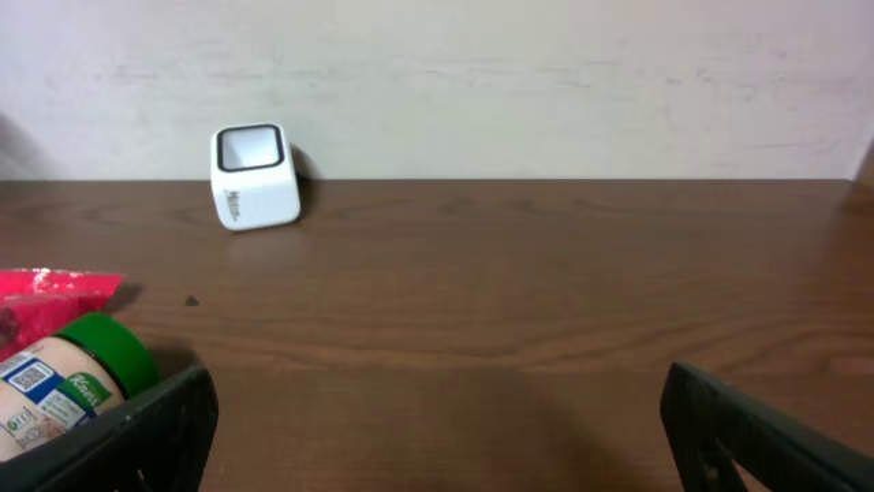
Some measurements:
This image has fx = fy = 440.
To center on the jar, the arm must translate left.
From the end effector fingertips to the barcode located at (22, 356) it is 26.1 cm.
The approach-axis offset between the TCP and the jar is 11.9 cm.
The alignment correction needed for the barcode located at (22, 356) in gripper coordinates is 22.0 cm left and 8.1 cm down.
